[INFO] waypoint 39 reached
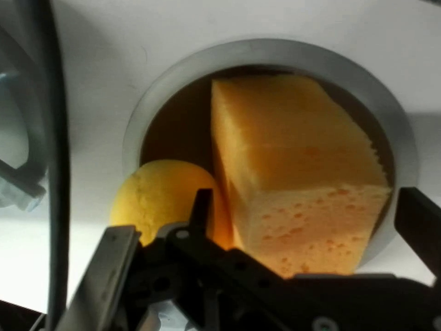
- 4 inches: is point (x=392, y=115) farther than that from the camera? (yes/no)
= Yes.
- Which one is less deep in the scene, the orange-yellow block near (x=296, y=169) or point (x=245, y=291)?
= point (x=245, y=291)
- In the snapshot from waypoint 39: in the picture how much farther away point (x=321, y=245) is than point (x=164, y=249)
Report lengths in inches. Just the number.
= 1.0
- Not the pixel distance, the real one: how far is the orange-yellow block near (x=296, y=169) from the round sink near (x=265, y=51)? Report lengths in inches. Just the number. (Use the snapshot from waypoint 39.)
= 2.4
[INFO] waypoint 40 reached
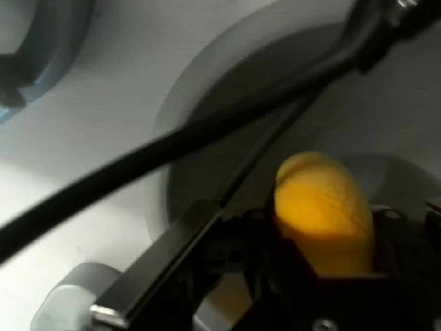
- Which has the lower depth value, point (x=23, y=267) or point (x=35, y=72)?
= point (x=35, y=72)
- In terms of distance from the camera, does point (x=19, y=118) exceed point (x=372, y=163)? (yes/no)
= Yes.
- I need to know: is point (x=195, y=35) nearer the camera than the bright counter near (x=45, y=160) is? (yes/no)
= Yes.
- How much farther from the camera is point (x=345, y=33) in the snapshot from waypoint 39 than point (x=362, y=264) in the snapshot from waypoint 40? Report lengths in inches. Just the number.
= 1.8
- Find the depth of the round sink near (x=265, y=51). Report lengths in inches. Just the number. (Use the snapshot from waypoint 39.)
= 6.1
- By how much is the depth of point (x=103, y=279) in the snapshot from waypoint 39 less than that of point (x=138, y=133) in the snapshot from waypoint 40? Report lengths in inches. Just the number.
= 1.8
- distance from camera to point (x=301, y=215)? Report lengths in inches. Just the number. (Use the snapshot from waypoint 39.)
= 5.0
